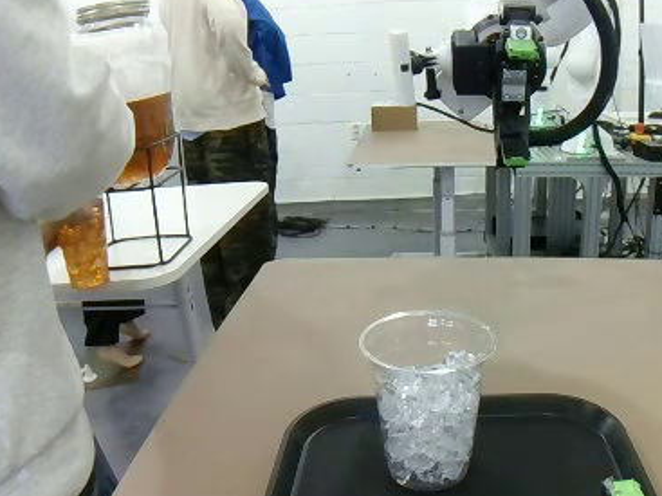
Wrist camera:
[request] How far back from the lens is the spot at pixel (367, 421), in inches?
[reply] about 20.7 in
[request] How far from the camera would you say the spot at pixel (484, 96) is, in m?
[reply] about 0.606 m
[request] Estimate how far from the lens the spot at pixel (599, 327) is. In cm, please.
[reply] about 65.8 cm
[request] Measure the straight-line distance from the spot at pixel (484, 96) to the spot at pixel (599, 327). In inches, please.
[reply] about 10.9 in
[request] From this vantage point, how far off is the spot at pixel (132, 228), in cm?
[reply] about 111.9 cm
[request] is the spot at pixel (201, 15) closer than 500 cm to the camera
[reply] yes
